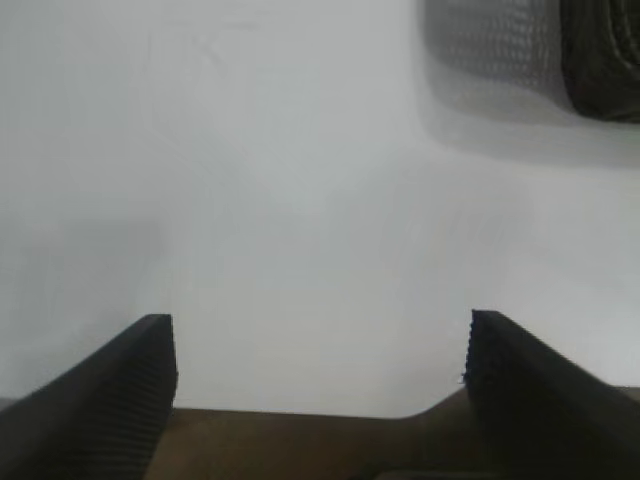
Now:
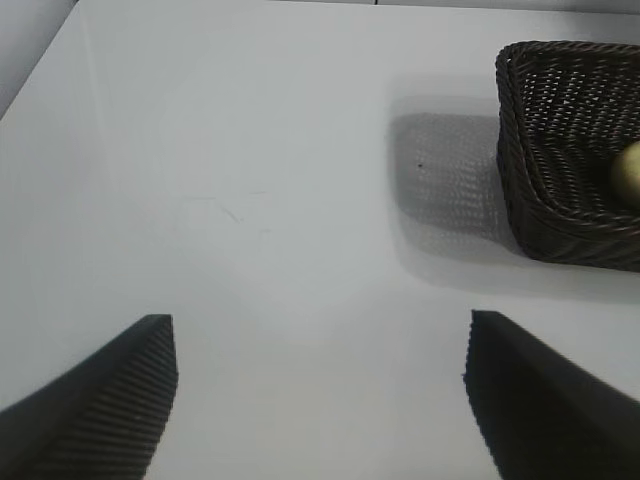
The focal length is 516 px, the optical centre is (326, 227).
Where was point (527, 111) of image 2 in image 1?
out of view
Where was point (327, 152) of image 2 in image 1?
out of view
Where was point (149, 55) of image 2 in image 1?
out of view
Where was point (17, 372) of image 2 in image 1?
out of view
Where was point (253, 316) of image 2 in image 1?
[247, 188]
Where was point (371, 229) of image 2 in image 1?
[389, 76]
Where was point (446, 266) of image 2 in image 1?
[478, 125]
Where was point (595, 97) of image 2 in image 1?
out of view
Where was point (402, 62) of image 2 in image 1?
out of view
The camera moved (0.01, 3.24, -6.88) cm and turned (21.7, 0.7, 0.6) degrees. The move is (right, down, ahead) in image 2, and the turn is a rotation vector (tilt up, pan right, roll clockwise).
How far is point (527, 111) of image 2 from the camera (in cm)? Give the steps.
Match in image 1: out of view, so can't triangulate
Depth ~ 47.3 cm
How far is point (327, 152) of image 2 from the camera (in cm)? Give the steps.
Match in image 1: out of view, so can't triangulate
Depth ~ 49.1 cm
